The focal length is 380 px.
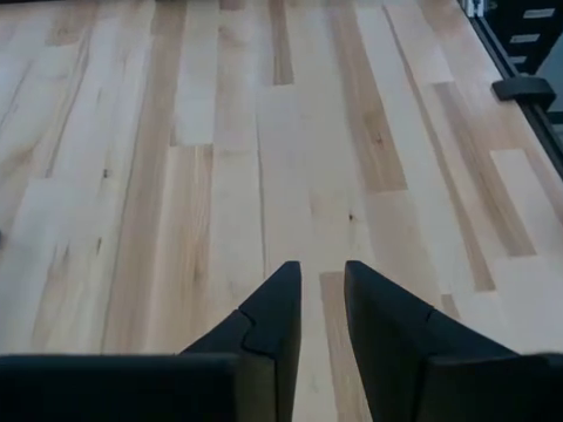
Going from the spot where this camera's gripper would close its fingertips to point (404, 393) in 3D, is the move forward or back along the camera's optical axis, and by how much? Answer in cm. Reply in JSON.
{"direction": "back", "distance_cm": 4.4}

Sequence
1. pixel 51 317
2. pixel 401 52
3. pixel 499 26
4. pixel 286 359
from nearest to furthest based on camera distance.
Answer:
pixel 286 359 → pixel 51 317 → pixel 401 52 → pixel 499 26

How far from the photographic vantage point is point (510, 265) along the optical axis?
29.7 centimetres

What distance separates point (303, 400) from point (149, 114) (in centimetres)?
31.7

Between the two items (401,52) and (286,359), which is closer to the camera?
(286,359)

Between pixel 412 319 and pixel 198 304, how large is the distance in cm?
24.3

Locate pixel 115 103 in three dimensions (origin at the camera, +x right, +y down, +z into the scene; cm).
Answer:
(-18.0, -11.7, 41.6)

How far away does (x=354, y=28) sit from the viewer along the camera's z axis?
0.48m

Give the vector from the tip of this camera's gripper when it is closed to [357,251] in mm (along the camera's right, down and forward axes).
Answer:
(49, 13, 200)

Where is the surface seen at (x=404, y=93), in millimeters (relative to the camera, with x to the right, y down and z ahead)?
(133, -128, 409)

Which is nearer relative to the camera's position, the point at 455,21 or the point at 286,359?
the point at 286,359

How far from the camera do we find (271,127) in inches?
15.31

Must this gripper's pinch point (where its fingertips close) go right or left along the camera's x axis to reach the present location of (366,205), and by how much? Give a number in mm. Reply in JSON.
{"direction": "right", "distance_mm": 62}

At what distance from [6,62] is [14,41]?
0.04m

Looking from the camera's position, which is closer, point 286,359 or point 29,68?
point 286,359

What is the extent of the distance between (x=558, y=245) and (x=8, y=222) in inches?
18.56

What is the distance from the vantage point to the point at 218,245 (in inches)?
12.50

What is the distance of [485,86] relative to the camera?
0.41 metres

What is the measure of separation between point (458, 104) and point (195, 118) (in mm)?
277

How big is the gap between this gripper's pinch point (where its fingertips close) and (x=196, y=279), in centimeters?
21.1

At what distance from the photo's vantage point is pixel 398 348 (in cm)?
6.7

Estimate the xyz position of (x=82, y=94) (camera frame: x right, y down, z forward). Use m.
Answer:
(-0.222, -0.130, 0.428)

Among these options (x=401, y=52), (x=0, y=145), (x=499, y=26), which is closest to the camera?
(x=0, y=145)

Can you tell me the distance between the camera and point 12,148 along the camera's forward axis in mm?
387

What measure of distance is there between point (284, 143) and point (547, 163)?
250 mm

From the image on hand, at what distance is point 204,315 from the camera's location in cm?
28.5

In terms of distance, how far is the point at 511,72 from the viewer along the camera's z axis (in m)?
0.42
